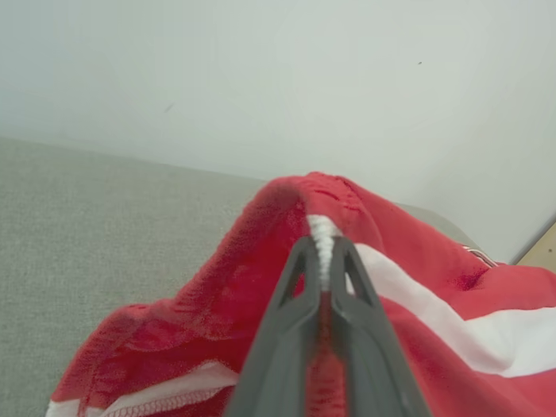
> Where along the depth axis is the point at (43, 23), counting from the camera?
Along the camera's viewing axis, the point at (43, 23) is 46.5 cm out.
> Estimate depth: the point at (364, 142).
The distance from the camera to the point at (364, 142) is 74.8 cm.
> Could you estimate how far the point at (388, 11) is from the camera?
Seen from the camera, the point at (388, 11) lies at a depth of 61.3 cm.
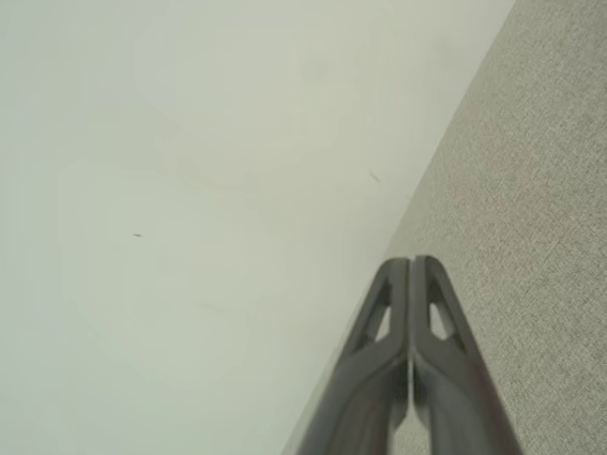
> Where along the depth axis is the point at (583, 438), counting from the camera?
Along the camera's viewing axis, the point at (583, 438) is 18.0 cm out.
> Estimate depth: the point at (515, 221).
The distance from the camera to the point at (515, 221) is 29.1 cm.
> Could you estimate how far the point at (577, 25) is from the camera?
Seen from the camera, the point at (577, 25) lies at a depth of 29.4 cm.
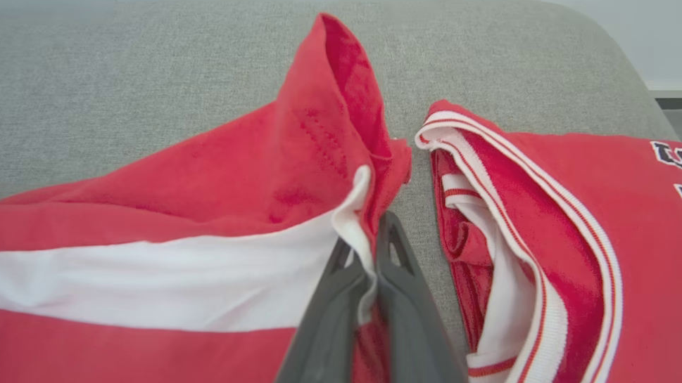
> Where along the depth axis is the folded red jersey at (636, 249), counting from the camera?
Along the camera's viewing axis, the folded red jersey at (636, 249) is 14.2 cm out.
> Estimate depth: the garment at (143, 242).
The distance from the camera to the garment at (143, 242) is 15.4 cm.
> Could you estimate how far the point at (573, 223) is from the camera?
Seen from the camera, the point at (573, 223) lies at a depth of 14.8 cm.
